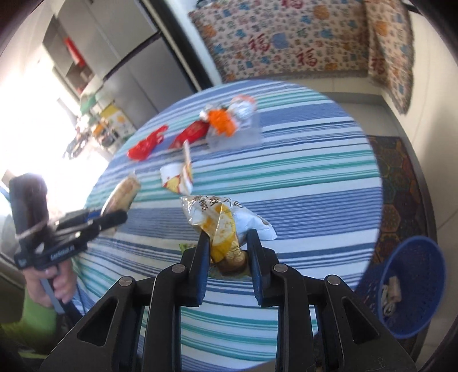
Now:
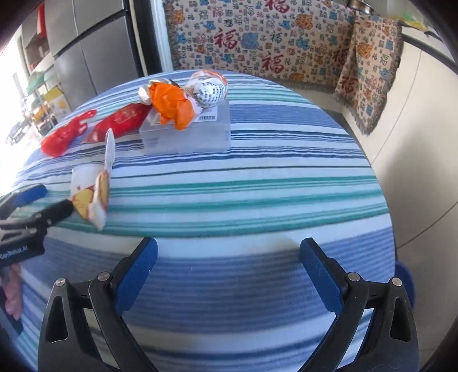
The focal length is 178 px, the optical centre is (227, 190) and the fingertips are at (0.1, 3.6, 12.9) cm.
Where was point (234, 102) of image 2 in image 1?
[265, 110]
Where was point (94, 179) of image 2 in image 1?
[180, 170]
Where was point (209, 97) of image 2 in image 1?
[243, 115]
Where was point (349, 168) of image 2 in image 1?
[346, 146]
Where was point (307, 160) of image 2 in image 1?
[312, 145]
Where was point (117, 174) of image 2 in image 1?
[195, 165]
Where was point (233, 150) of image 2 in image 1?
[264, 144]
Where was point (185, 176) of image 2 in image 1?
[236, 162]
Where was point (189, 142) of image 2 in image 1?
[237, 142]
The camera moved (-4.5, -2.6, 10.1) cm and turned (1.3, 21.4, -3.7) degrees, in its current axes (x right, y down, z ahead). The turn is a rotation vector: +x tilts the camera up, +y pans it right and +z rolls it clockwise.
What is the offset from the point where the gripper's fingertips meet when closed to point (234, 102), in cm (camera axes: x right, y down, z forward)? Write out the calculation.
Match in image 1: (265, 110)
Lens distortion: too large to triangulate
Depth by eye ≈ 22.9 cm
Right of the camera ≈ 0.9 cm
Down from the camera ≈ -12.4 cm
Offset = (right, down, depth) - fingertips = (0.9, -12.4, 22.9) - (0.1, 3.6, 12.9) = (0.8, -16.0, 10.0) cm
Between the fingers? no
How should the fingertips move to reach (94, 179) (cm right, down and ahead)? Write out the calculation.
Match in image 1: (180, 170)
Lens distortion: significant, but it mostly cancels in the depth
Without the rotation = (180, 170) rotated by (-1.3, -21.4, 3.7) degrees = (99, 165)
Disparity in y = 165 - 179 = -14 px
Pixels from centre = 165 - 190 = -25 px
Depth = (focal length · move down - pixels from centre · move ahead) / disparity = (178 · (-2.6) - (-25) · 10.1) / (-14) = (-462.8 - (-252.5)) / (-14) = -210.3 / (-14) = 15.0 cm
Right of the camera ≈ -14.1 cm
Down from the camera ≈ -1.2 cm
Offset = (right, down, depth) - fingertips = (-14.1, -1.2, 15.0) - (0.1, 3.6, 12.9) = (-14.2, -4.8, 2.1) cm
Between the fingers? no
